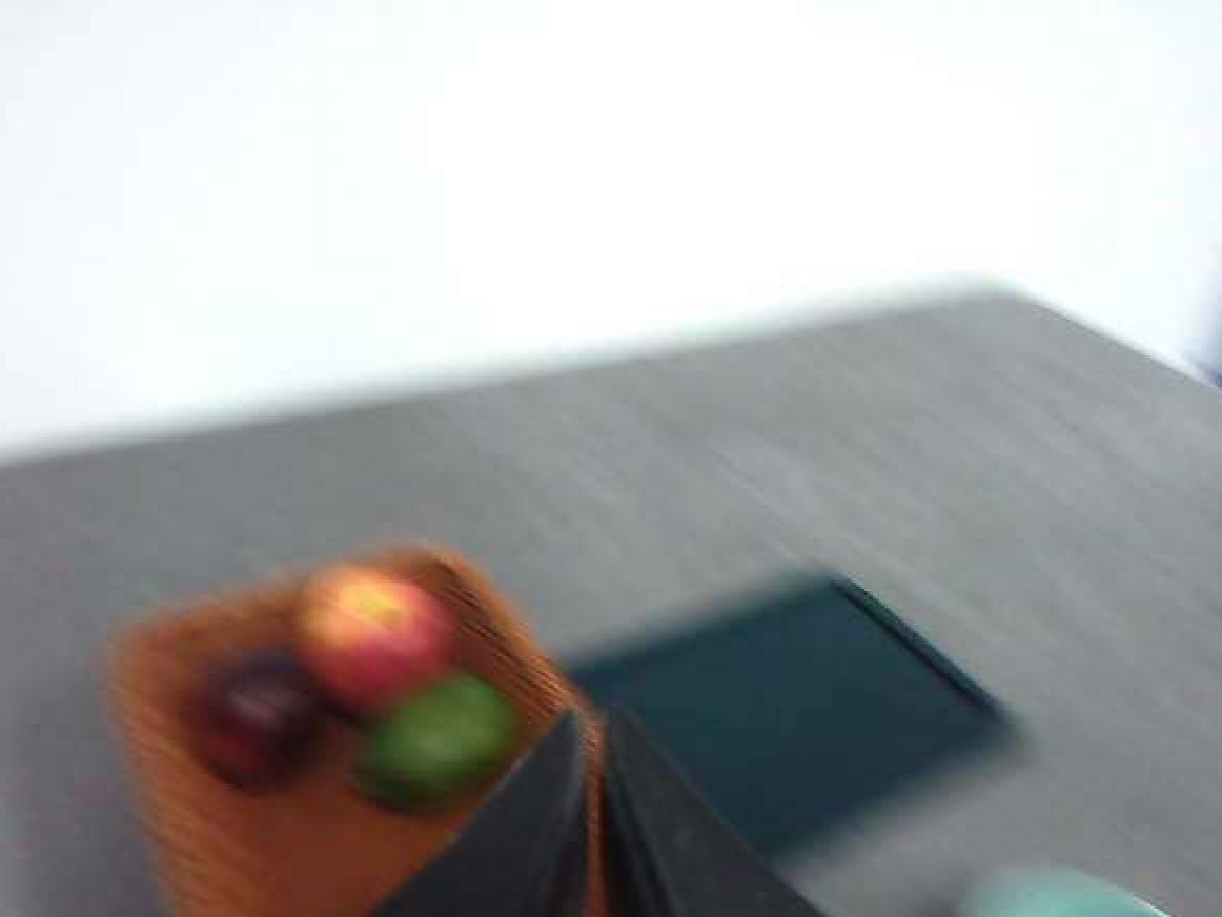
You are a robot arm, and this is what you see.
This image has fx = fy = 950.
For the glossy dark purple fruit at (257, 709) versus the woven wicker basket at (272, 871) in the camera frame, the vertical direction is up.
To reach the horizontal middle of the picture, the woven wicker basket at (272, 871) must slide right.
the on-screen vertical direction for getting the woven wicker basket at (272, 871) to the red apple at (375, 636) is up
